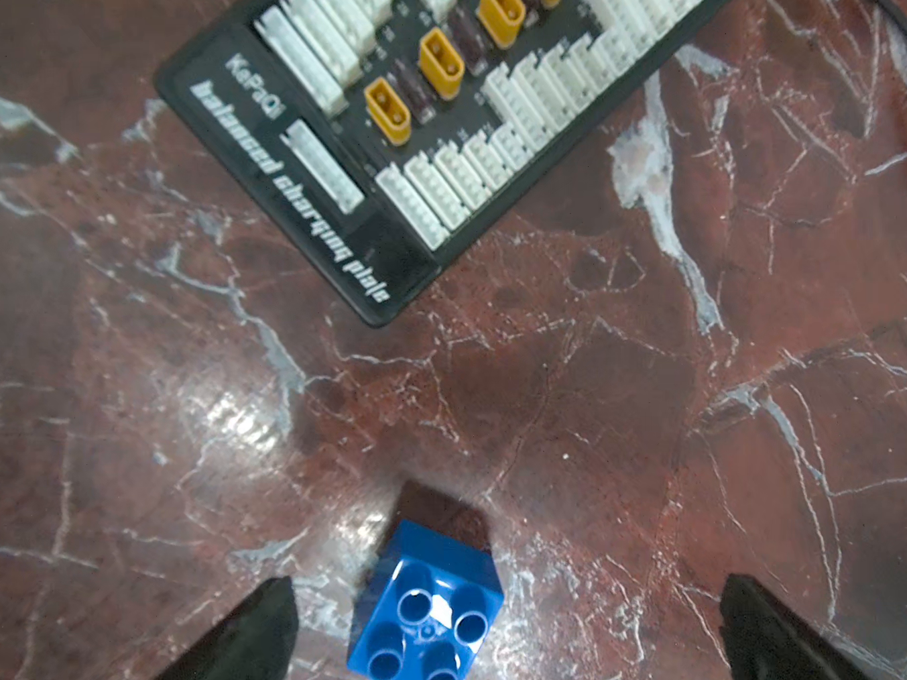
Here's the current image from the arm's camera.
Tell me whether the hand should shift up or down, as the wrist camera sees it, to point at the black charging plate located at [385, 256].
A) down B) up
B

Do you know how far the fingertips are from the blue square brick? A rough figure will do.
3 centimetres

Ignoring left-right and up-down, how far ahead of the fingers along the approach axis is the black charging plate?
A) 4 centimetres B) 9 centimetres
A

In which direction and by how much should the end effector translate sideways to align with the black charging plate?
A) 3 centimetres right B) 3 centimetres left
B

